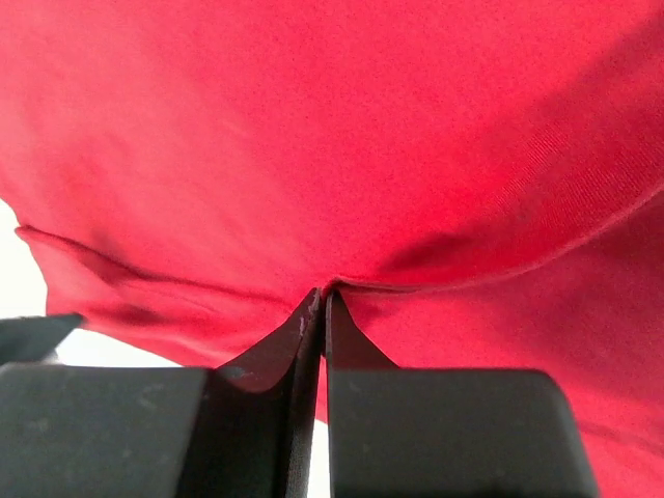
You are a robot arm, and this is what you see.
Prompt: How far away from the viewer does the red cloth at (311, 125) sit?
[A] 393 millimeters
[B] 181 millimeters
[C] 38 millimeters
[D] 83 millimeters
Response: B

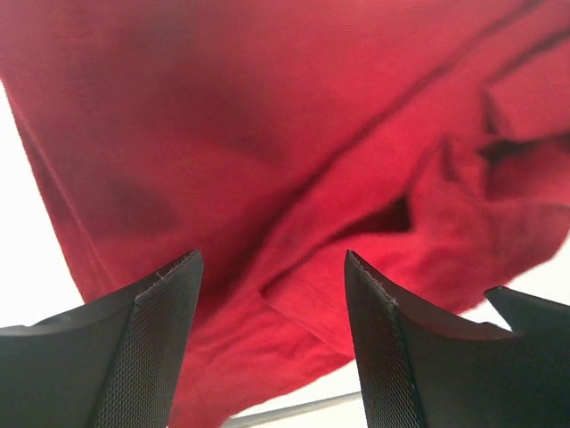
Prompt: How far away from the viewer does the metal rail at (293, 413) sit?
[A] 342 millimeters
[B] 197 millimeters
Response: A

